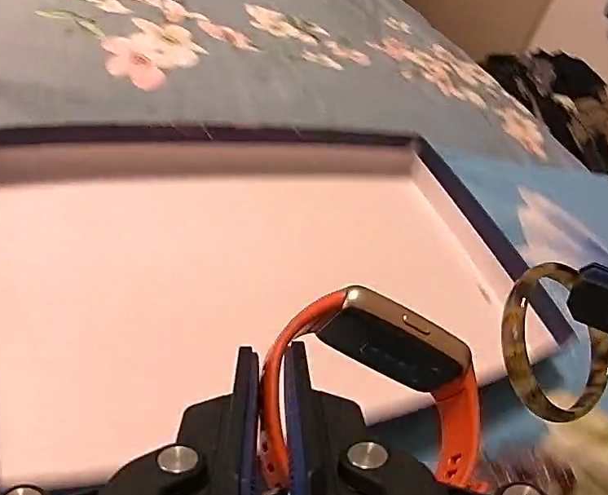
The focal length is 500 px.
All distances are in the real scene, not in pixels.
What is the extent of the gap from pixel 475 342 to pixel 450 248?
0.253 feet

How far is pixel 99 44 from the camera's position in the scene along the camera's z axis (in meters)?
0.46

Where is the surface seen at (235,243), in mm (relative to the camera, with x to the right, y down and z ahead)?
(-36, -2, 267)

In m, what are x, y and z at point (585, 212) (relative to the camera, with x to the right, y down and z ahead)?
(0.290, -0.033, 0.457)

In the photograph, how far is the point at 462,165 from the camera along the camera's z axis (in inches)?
16.16

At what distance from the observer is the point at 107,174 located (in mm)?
267

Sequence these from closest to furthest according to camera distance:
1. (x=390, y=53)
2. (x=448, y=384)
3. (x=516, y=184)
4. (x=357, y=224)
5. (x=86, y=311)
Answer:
(x=448, y=384), (x=86, y=311), (x=357, y=224), (x=516, y=184), (x=390, y=53)

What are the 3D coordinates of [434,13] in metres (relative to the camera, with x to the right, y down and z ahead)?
(0.693, -1.195, 2.335)

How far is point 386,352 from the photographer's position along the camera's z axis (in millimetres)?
133

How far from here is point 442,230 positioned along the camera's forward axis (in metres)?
0.34

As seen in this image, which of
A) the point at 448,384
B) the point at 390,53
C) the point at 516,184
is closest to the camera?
the point at 448,384

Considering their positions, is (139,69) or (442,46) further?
(442,46)

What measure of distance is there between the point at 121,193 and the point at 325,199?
12.7 cm

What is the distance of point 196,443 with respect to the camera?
0.287 ft

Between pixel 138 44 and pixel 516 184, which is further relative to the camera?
pixel 138 44

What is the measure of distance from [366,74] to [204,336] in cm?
59.5

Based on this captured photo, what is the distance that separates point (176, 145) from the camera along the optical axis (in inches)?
11.06

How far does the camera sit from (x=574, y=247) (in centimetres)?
39.3

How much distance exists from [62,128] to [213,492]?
0.23m

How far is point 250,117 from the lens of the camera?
49.3cm

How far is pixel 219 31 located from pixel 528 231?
482mm

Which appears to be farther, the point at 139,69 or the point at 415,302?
the point at 139,69

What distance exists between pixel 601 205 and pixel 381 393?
1.338 feet
